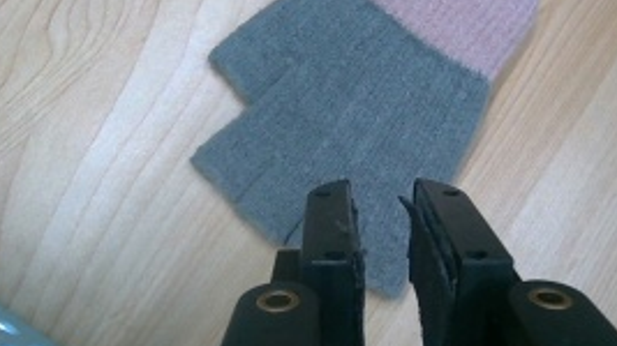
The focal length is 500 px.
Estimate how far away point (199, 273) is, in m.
0.190
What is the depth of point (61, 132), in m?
0.194
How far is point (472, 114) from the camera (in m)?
0.207
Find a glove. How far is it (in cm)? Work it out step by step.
Location: (361, 65)
Edges: (239, 29), (469, 141)
Apparent size = sqrt((469 - 239)**2 + (141 - 29)**2) = 256 px
Real size ~ 10.5 cm
Depth = focal length * real size / apparent size = 500 * 10.5 / 256 = 20.5 cm
